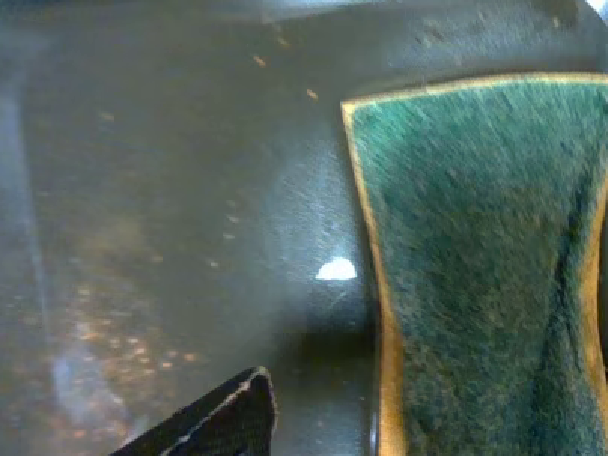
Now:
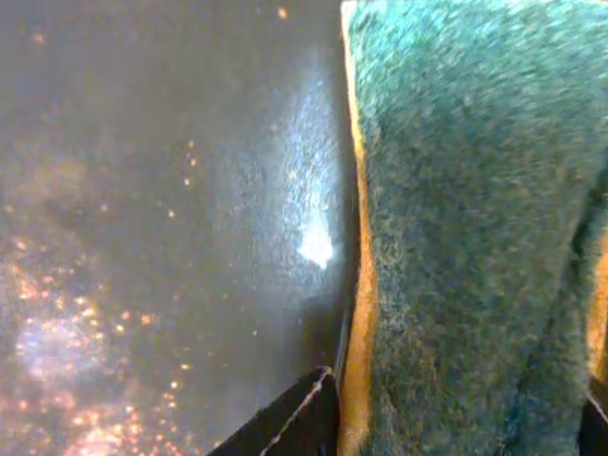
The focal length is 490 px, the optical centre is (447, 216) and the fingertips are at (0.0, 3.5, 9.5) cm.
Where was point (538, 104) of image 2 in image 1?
[510, 169]
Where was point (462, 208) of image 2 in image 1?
[460, 259]
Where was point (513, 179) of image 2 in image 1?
[499, 231]
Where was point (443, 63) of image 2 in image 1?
[431, 146]
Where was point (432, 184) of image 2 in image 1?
[433, 242]
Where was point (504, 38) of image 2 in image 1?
[477, 120]
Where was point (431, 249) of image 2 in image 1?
[439, 296]
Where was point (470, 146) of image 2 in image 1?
[460, 209]
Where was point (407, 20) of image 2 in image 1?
[397, 114]
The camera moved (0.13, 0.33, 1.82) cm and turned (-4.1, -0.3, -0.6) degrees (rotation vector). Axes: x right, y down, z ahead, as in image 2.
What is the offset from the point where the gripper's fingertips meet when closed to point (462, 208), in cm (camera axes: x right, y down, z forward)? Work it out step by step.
In image 1: (460, 259)
Lens distortion: small
Without the rotation = (460, 259) rotated by (4.1, 0.3, 0.6) degrees = (462, 224)
Parallax in y = 224 − 208 = 16 px
Pixels from centre = 224 − 216 = 8 px
Depth = (focal length × move down − pixels from centre × move ahead) ÷ parallax = (490 × 0.33 − 8 × 1.82) ÷ 16 = (161.7 − 14.56) ÷ 16 = 147.14 ÷ 16 = 9.2 cm
Right of the camera = (x − centre x) × depth ÷ focal length = (462 − 447) × 9.2 ÷ 490 = 0.3 cm
Down from the camera = (y − centre y) × depth ÷ focal length = (208 − 216) × 9.2 ÷ 490 = -0.2 cm
Offset = (right, down, depth) − fingertips = (0.3, -0.2, 9.2) − (0.0, 3.5, 9.5) = (0.3, -3.7, -0.3) cm
Would the fingertips close on that exact spot? no
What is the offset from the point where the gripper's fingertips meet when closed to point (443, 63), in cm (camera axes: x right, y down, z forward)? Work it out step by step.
In image 1: (431, 146)
Lens distortion: small
Without the rotation = (431, 146) rotated by (4.1, 0.3, 0.6) degrees = (434, 110)
Parallax in y = 110 − 63 = 47 px
Pixels from centre = 110 − 216 = -106 px
Depth = (focal length × move down − pixels from centre × move ahead) ÷ parallax = (490 × 0.33 − (-106) × 1.82) ÷ 47 = (161.7 − (-192.92)) ÷ 47 = 354.62 ÷ 47 = 7.5 cm
Right of the camera = (x − centre x) × depth ÷ focal length = (443 − 447) × 7.5 ÷ 490 = -0.1 cm
Down from the camera = (y − centre y) × depth ÷ focal length = (63 − 216) × 7.5 ÷ 490 = -2.3 cm
Offset = (right, down, depth) − fingertips = (-0.1, -2.3, 7.5) − (0.0, 3.5, 9.5) = (-0.1, -5.8, -2.0) cm
Would the fingertips close on that exact spot? no
